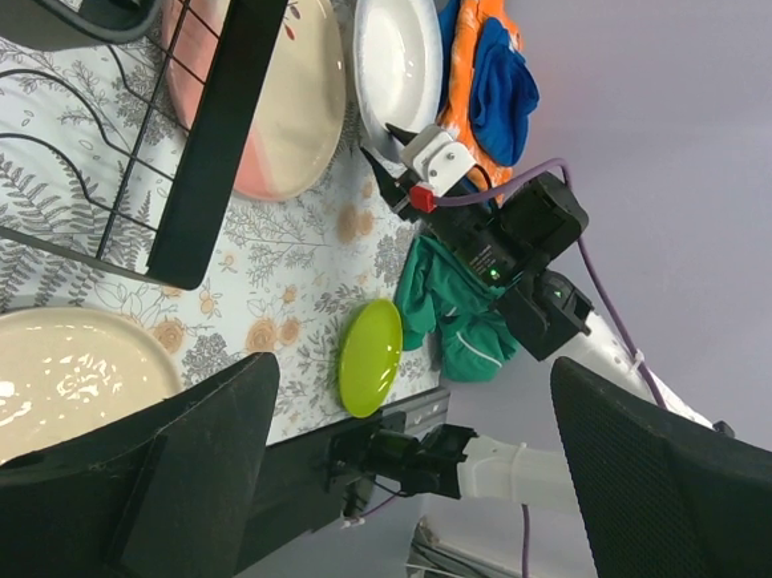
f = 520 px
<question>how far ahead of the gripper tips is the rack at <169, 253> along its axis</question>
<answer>Approx. 5.8 inches</answer>
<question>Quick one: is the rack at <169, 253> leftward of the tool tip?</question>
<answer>Yes</answer>
